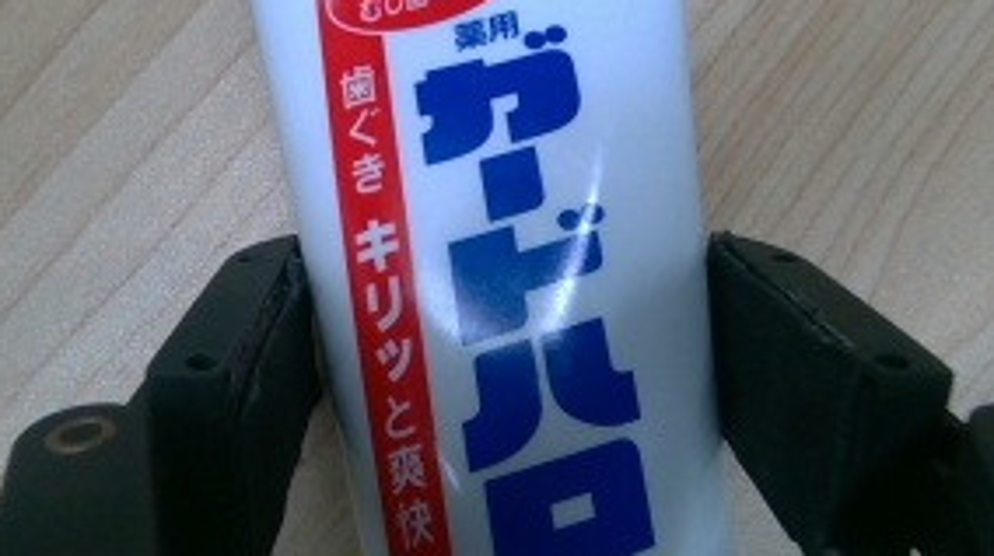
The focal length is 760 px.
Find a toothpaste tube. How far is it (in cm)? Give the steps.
Position in the image: (470, 15)
Edges: (315, 296), (702, 265)
Size in the image = sqrt((702 - 315)**2 + (296 - 265)**2) = 388 px
True size ~ 4.3 cm
Distance from the camera = focal length * true size / size in the image = 760 * 4.3 / 388 = 8.4 cm
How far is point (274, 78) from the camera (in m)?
0.096
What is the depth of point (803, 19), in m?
0.111
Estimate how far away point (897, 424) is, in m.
0.067
